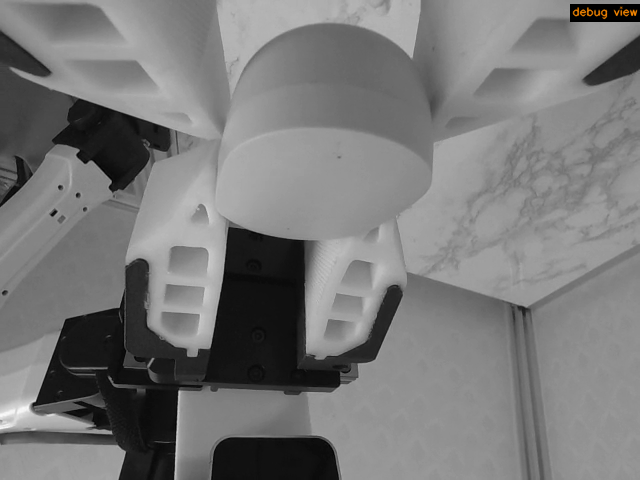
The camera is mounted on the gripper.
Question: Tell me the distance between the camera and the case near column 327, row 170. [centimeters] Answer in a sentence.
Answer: The estimated depth of the case near column 327, row 170 from the camera is 7.2 centimeters.

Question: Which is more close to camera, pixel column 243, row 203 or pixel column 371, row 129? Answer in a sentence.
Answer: Comparing how far pixel column 243, row 203 and pixel column 371, row 129 are from the camera, the nearer is pixel column 371, row 129.

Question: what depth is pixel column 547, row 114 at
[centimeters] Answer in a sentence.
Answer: The range from the camera to pixel column 547, row 114 is 44.1 centimeters.

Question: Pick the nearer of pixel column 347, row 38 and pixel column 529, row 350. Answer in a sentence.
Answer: From the camera's viewpoint, the closer of pixel column 347, row 38 and pixel column 529, row 350 is pixel column 347, row 38.

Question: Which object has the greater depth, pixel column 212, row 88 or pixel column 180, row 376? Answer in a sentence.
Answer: Depth comparison of pixel column 212, row 88 and pixel column 180, row 376: the farther is pixel column 180, row 376.

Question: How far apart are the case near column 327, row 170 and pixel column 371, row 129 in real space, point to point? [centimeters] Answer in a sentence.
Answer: The vector from the case near column 327, row 170 to pixel column 371, row 129 has a length of 1.3 centimeters.

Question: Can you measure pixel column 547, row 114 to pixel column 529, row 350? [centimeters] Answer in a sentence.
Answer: Going straight from pixel column 547, row 114 to pixel column 529, row 350 covers 54.1 centimeters.

